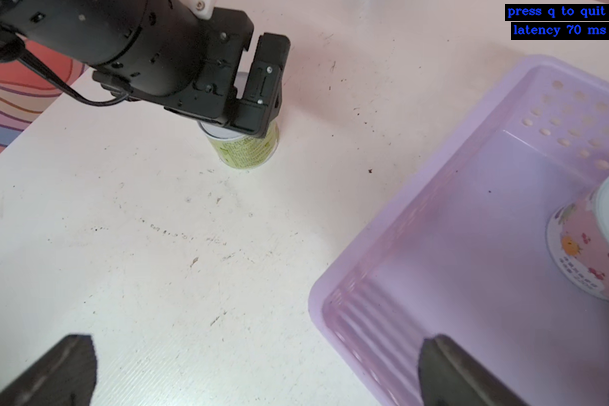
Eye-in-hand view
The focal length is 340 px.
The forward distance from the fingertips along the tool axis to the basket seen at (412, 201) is 14.2 cm.
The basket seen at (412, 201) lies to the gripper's right.
